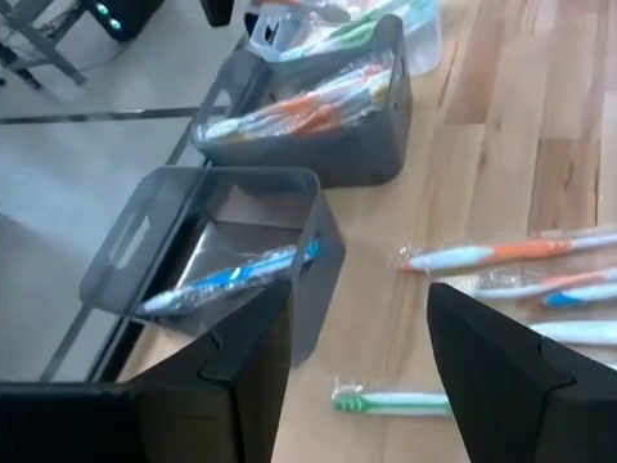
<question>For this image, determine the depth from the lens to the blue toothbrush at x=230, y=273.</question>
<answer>about 37 centimetres</answer>
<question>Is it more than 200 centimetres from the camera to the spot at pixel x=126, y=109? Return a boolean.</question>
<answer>true</answer>
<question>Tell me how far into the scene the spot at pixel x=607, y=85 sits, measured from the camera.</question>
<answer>about 34 centimetres</answer>
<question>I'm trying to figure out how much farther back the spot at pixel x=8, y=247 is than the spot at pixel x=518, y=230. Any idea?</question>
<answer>about 206 centimetres</answer>
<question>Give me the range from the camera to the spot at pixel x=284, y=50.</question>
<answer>about 47 centimetres</answer>
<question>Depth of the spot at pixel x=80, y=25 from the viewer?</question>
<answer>about 393 centimetres</answer>
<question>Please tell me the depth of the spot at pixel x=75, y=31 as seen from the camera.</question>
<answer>about 388 centimetres</answer>
